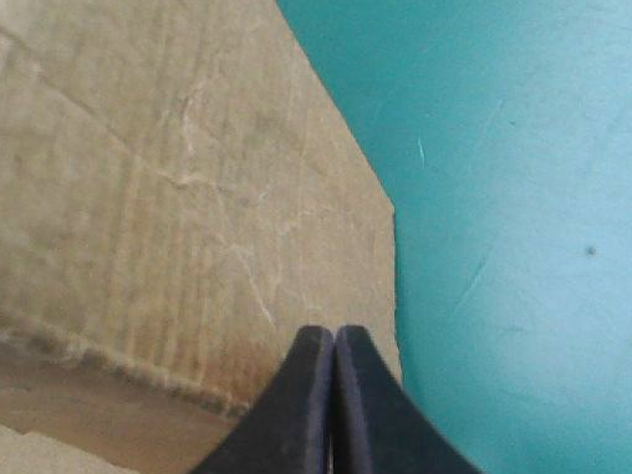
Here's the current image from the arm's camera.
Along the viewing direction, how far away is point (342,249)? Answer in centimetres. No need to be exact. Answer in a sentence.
The distance between the lens and point (342,249) is 18 centimetres.
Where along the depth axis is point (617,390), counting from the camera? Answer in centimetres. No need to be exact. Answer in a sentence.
From the viewpoint of this photo, point (617,390) is 20 centimetres away.
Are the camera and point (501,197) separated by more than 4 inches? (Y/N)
Y
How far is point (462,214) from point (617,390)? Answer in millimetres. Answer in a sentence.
In the real scene, point (462,214) and point (617,390) are separated by 80 millimetres, point to point.
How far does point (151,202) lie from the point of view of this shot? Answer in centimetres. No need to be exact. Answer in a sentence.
Looking through the camera, point (151,202) is about 10 centimetres away.
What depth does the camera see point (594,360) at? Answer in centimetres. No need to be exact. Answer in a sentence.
Point (594,360) sits 21 centimetres from the camera.
